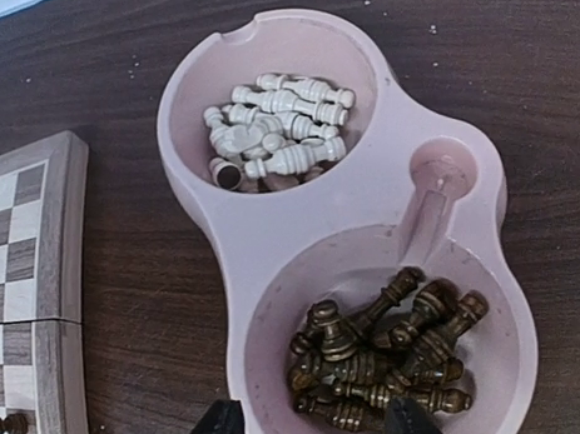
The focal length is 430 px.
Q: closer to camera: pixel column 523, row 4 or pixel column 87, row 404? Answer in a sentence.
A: Pixel column 87, row 404 is closer to the camera.
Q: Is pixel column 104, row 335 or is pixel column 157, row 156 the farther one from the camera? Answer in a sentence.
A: Pixel column 157, row 156 lies farther out.
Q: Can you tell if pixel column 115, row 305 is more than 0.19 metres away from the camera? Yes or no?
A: yes
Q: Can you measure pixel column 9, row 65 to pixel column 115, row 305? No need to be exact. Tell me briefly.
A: Around 0.33 metres, point to point.
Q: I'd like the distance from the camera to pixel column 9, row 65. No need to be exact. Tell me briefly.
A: About 0.39 metres from the camera.
